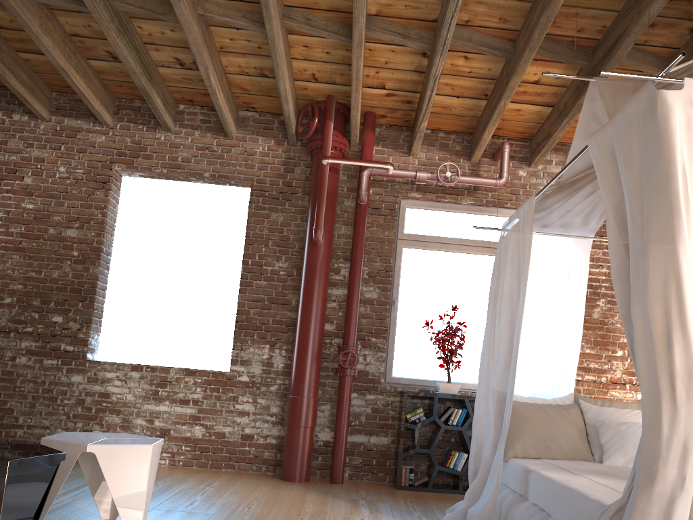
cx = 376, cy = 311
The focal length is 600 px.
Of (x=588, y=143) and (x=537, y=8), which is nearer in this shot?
(x=588, y=143)

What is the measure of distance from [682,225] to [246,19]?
11.3 feet

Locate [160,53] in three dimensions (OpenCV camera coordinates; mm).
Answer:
(-1777, -2113, 4882)

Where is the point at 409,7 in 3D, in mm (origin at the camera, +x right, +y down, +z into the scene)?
(216, -2088, 4095)

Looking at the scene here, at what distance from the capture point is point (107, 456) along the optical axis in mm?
2908

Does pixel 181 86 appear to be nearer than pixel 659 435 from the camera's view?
No

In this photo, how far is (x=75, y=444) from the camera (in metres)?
2.88

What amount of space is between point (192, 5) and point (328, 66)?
1.20m

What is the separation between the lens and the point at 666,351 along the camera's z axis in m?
2.11

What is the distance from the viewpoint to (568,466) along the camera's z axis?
11.7 feet

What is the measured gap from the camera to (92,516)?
3433mm

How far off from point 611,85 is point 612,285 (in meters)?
2.90

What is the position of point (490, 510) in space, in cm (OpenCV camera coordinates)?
(67, 116, 348)

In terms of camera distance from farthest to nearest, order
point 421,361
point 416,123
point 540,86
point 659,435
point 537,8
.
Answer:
point 421,361 → point 416,123 → point 540,86 → point 537,8 → point 659,435

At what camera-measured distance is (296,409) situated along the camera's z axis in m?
5.14

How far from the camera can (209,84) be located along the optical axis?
4.77 meters

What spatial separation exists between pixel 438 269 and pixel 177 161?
2.68 m

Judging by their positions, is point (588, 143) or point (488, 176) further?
point (488, 176)

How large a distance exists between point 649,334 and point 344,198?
3935 millimetres

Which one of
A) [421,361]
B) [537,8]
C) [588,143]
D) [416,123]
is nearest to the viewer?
[588,143]

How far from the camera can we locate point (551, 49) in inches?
169

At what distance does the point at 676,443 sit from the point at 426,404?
11.6ft

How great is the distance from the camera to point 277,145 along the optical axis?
225 inches
